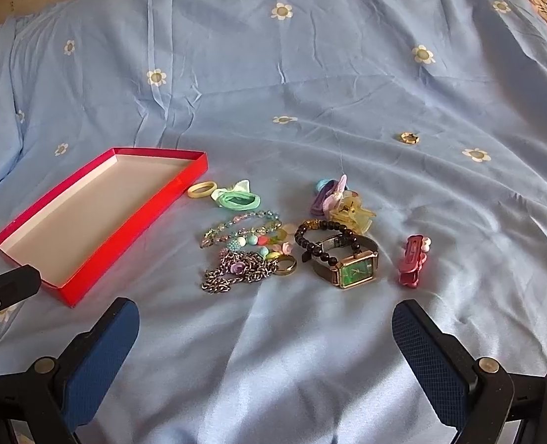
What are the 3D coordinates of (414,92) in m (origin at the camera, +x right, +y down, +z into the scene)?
(0.277, -0.250, 0.510)

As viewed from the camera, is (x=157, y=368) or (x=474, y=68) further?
(x=474, y=68)

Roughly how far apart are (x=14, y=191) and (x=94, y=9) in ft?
1.688

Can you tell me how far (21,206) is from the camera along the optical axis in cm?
46.1

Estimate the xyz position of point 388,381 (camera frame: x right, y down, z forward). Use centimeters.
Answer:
(6.6, 9.2, 15.0)

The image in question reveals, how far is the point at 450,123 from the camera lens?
0.457 m

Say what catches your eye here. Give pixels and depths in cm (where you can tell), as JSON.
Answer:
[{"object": "silver chain", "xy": [237, 273]}, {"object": "bed", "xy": [306, 71], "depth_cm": 57.5}, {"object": "beaded bracelet", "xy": [242, 226]}, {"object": "red hair clip", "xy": [411, 261], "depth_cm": 22.4}, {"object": "yellow hair ring", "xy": [202, 188]}, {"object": "red box", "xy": [93, 229], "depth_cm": 34.2}]

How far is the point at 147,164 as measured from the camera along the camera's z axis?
0.474 metres

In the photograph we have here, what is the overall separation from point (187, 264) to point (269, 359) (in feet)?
0.426

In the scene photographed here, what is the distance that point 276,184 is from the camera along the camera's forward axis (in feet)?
1.221

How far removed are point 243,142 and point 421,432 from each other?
43.6cm

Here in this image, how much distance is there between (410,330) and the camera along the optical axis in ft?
0.311

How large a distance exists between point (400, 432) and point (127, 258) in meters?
0.288

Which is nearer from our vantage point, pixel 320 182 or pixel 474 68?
pixel 320 182

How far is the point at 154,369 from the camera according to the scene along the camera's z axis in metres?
0.176

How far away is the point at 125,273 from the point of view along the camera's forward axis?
0.272 m

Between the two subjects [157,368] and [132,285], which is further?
[132,285]

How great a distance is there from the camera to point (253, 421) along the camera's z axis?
0.149 m
